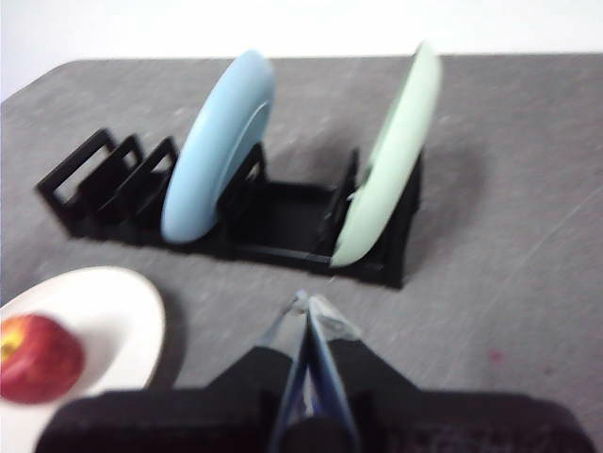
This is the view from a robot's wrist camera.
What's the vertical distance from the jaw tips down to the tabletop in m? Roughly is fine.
0.22
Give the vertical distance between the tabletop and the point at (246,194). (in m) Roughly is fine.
0.03
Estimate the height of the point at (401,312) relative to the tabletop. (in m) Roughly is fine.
0.00
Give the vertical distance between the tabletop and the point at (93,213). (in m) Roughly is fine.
0.04
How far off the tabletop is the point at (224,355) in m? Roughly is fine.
0.00
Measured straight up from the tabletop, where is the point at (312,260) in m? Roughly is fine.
0.02
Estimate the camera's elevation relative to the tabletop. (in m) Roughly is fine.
0.33
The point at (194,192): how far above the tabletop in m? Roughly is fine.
0.12
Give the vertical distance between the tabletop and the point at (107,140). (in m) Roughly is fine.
0.06
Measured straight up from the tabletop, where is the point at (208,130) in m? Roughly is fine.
0.16
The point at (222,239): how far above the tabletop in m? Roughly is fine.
0.03
